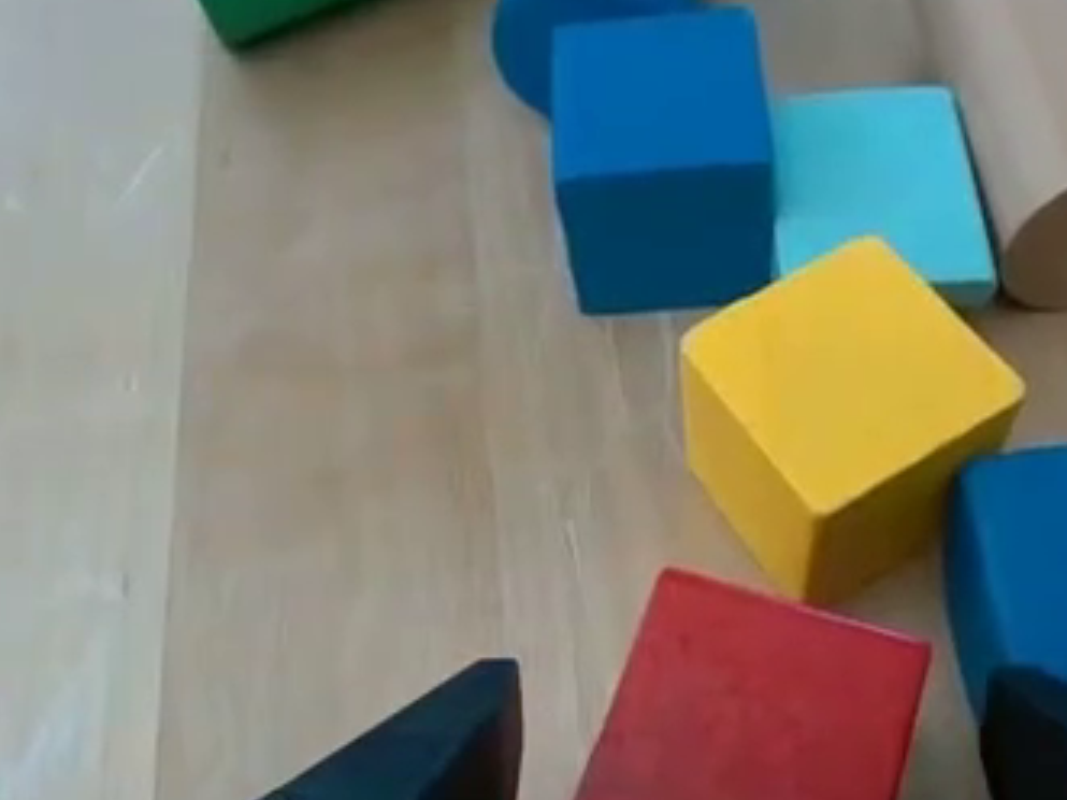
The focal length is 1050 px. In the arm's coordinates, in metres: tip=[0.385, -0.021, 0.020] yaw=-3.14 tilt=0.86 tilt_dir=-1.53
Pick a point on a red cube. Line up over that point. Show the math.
Red cube: at (746, 743)
Going straight down, the gripper lands at: (756, 725)
Gap right in the image ≈ -0.001 m
Gap up in the image ≈ -0.003 m
Image right, in the arm's axes = (cos(yaw), sin(yaw)) = (cos(-3.14), sin(-3.14)) = (-1.000, -0.002)
Image up, in the arm's axes = (-sin(yaw), cos(yaw)) = (0.002, -1.000)
Move = gap right · image right + gap up · image up = -0.001 · (-1.000, -0.002) + (-0.003) · (0.002, -1.000) = (0.001, 0.003) m
Goal = tip + move = (0.385, -0.021) + (0.001, 0.003) = (0.386, -0.018) m
Length of the move = √(0.001² + 0.003²) = 0.003 m
Already lined up (within 0.02 m)? 0.003 < 0.02, so yes
